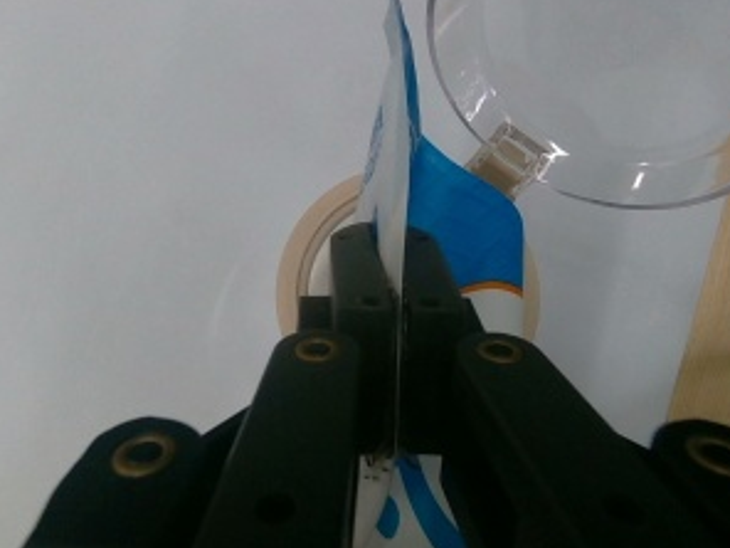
- Check if point (43, 30) is closer to camera than point (519, 134). Reply YES or NO.
- NO.
- Camera distance of point (292, 507)? Roughly is fine.
- 53 mm.
- Length of the straight line joining point (43, 30) and point (262, 77)? Roughly is fine.
- 114 mm.
- What is the distance between the camera and point (252, 16)? Roughly is fine.
- 270 mm.
- please estimate depth for point (506, 443)
Roughly is fine.
- 63 mm.
- i need the depth for point (262, 77)
Roughly is fine.
- 266 mm.
- At what distance from the camera does point (6, 257) appear? Roughly is fine.
- 248 mm.
